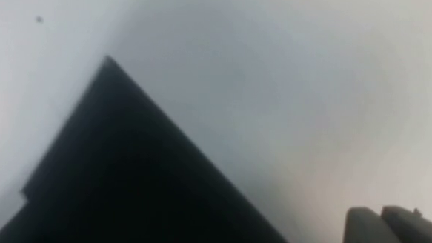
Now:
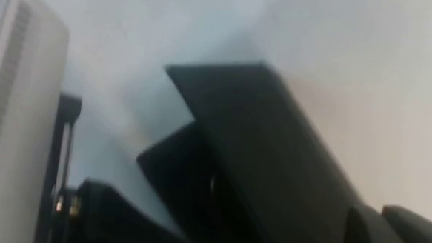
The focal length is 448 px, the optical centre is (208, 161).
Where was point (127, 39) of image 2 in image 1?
out of view
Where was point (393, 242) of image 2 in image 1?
on the gripper
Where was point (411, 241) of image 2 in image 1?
on the gripper
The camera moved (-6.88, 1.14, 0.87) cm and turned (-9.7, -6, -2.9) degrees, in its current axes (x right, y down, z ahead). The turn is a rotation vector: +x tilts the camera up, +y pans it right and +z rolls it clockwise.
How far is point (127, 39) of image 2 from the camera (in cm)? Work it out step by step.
In image 1: out of view, so can't triangulate
Depth ≈ 25.8 cm
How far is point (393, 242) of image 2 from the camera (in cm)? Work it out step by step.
In image 1: it moves with the camera, so can't triangulate
Depth ≈ 9.0 cm
